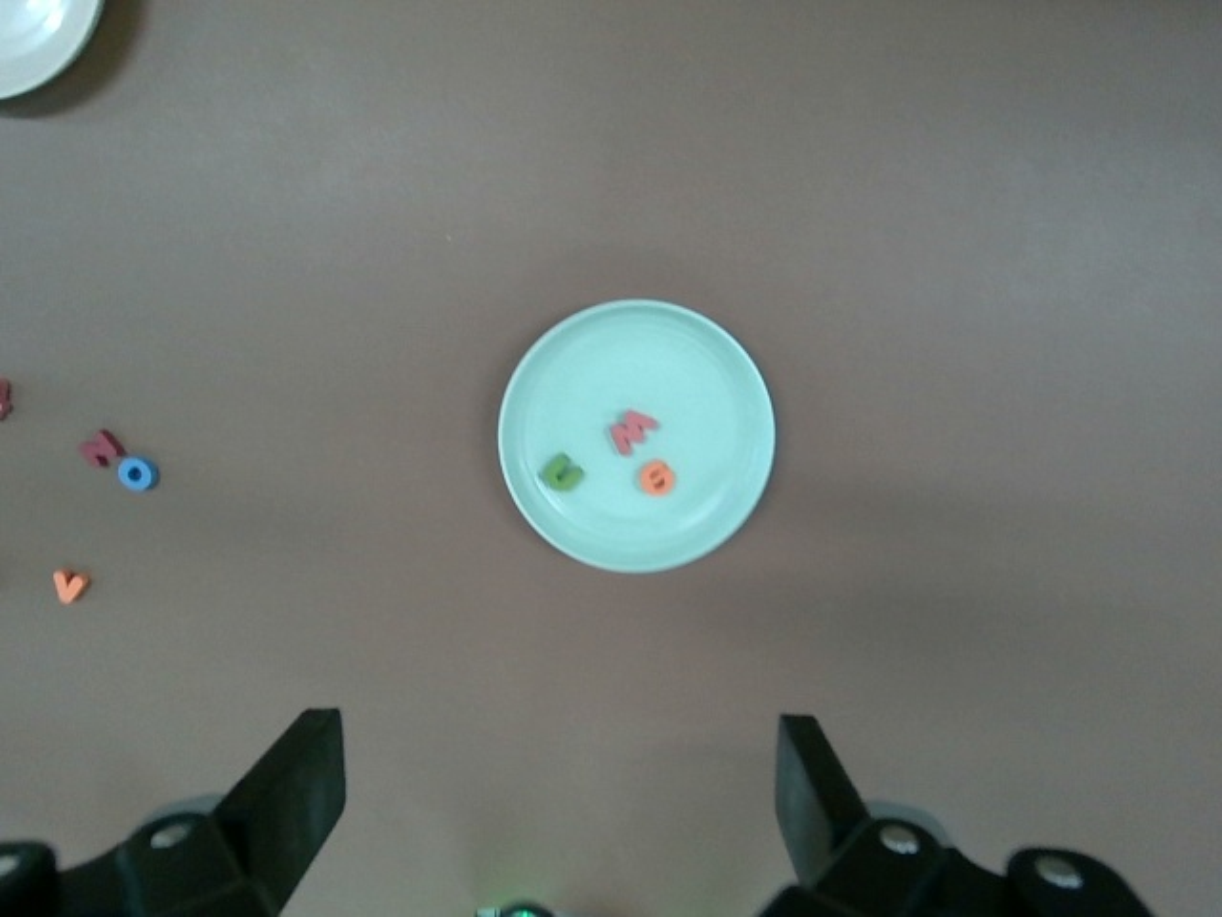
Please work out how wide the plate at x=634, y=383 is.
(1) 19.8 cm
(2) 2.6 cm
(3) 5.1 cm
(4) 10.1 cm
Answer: 1
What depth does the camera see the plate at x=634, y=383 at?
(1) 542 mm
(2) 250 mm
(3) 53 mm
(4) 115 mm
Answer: 1
